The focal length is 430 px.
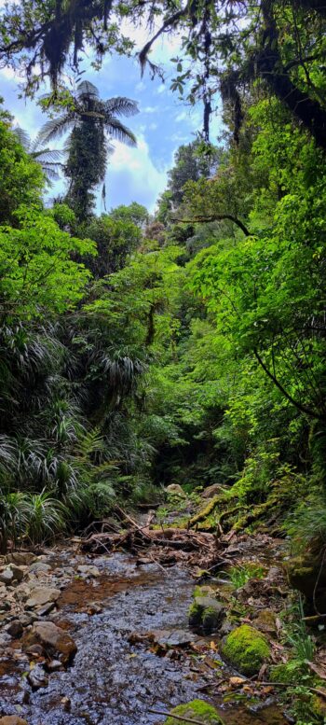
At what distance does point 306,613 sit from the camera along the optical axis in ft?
11.4

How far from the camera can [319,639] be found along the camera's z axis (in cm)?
316

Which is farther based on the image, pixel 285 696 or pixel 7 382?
pixel 7 382

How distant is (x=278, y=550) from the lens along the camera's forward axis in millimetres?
5648

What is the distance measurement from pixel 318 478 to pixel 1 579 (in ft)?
12.4

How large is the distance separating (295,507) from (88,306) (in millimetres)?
6397

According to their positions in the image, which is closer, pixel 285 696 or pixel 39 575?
pixel 285 696

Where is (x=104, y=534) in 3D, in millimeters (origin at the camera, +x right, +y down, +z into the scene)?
(-935, 2752, 6844)

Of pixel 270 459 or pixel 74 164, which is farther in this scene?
pixel 74 164

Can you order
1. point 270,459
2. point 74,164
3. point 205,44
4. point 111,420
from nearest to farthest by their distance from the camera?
point 205,44
point 270,459
point 111,420
point 74,164

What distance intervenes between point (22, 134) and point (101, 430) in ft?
50.7

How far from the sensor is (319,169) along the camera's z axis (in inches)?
137

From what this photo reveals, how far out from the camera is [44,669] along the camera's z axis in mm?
3127

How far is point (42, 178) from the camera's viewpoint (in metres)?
11.2

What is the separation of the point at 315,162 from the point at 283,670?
152 inches

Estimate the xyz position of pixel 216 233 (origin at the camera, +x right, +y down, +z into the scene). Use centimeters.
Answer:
(218, -524, 1738)

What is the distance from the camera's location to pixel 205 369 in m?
11.6

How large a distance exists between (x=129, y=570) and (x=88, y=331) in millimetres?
6009

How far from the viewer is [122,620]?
13.4ft

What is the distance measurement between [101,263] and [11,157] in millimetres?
5407

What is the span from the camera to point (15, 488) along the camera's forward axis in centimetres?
657

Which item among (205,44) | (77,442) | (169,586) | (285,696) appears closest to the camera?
(285,696)

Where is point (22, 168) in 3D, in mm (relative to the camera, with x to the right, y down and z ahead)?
(-3425, -4734, 10414)
